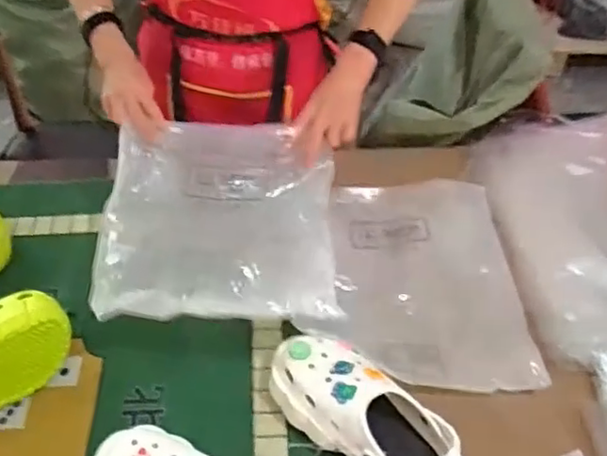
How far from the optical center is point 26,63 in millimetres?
1816

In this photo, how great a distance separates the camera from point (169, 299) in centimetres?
73.3

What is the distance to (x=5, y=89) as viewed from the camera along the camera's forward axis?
1486 millimetres

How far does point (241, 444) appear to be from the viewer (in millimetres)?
738

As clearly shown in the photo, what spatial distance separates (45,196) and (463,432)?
0.712m

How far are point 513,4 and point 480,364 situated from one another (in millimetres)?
588

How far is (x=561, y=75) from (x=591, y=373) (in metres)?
1.680

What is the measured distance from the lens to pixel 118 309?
27.80 inches

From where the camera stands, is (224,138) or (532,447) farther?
(224,138)

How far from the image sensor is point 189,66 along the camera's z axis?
0.957 meters

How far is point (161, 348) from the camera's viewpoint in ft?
2.663

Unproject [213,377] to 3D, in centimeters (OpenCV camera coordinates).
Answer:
(-11.6, 19.1, 79.6)

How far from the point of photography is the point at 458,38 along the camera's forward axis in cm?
125.5

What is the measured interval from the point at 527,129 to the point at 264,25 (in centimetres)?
47.4

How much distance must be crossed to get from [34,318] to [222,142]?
1.133ft

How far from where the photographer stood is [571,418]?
0.778 m

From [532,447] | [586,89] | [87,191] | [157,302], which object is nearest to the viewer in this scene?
[157,302]

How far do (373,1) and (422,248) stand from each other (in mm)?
353

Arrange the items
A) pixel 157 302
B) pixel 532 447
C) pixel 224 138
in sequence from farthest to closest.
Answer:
pixel 224 138 → pixel 532 447 → pixel 157 302

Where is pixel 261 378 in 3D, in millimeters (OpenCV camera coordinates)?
(-54, 189, 788)

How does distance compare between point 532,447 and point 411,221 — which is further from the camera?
point 411,221

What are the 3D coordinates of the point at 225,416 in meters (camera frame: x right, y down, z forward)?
(-0.097, 0.233, 0.766)

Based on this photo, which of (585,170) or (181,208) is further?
(585,170)
